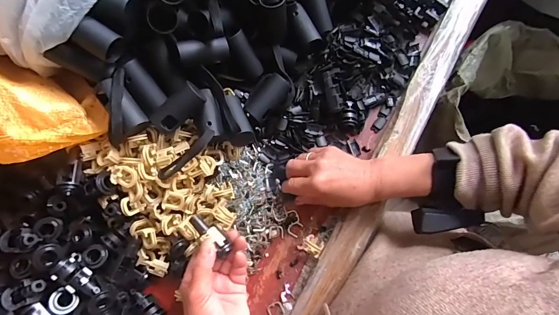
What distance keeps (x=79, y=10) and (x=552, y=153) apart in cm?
46.1

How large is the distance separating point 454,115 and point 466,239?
16.9cm

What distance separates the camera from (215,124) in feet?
1.22

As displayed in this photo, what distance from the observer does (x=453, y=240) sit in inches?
13.88

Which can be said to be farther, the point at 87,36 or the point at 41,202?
the point at 41,202

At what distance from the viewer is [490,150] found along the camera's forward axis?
1.031 ft

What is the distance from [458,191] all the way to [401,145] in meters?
0.10

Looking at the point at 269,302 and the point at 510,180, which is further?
the point at 269,302

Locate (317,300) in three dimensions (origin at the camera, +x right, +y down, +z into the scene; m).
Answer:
(0.045, 0.168, 0.366)

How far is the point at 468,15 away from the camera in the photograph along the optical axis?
1.473 feet

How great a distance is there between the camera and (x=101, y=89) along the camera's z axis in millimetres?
339

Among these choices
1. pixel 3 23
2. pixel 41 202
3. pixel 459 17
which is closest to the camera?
pixel 3 23

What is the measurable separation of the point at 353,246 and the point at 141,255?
0.845 ft

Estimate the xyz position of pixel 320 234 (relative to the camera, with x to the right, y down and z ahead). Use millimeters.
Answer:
(53, 99, 398)

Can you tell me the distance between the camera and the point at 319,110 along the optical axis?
16.40 inches

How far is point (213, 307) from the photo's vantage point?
29.0 cm

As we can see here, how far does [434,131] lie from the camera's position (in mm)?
465

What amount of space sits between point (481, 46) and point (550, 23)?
0.24 metres

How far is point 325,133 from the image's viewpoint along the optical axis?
429 millimetres

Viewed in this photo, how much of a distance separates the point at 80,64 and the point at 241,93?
7.27 inches

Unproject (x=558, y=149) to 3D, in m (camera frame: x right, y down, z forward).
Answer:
(0.252, -0.007, 0.280)

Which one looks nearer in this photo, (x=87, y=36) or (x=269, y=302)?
(x=87, y=36)

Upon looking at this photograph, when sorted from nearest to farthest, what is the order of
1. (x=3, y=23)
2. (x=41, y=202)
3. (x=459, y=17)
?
(x=3, y=23) < (x=41, y=202) < (x=459, y=17)
